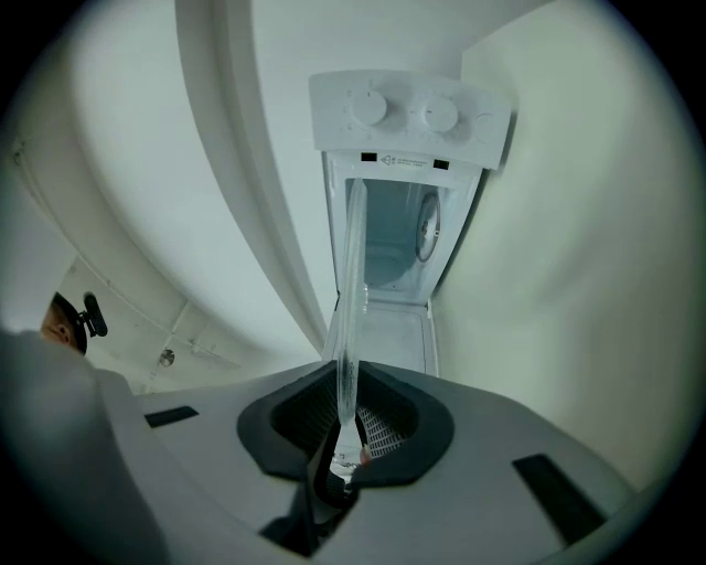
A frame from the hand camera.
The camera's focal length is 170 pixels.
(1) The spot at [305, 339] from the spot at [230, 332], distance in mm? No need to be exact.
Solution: 1773 millimeters.
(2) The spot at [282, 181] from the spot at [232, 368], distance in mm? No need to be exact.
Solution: 3530 millimeters.
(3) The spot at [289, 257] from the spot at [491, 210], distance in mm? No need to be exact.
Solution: 941 millimeters.
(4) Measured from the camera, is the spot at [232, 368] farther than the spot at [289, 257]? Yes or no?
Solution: Yes.
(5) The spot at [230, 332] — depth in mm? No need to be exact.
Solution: 2360 millimeters.
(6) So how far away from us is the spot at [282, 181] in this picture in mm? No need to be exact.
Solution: 578 millimeters.
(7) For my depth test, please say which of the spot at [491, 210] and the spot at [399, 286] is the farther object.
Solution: The spot at [399, 286].
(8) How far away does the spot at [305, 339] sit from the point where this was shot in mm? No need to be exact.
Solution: 1603 millimeters.
